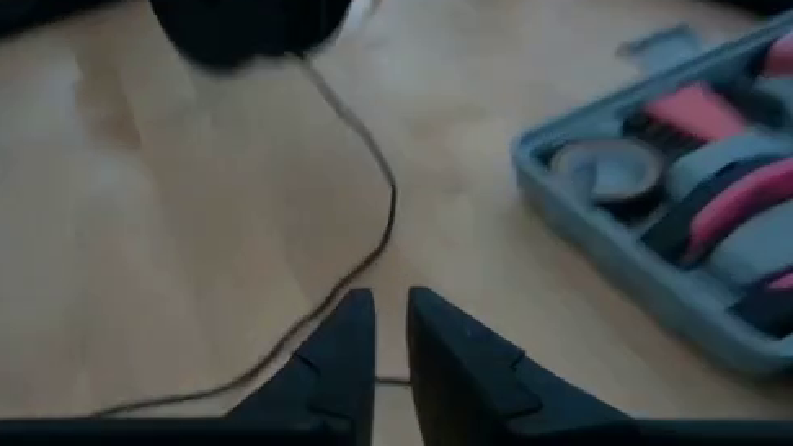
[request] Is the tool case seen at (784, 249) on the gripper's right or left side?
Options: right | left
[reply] right
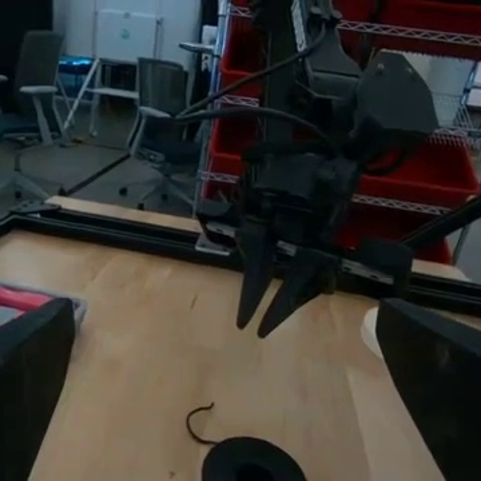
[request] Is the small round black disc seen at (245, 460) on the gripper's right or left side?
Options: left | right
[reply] right
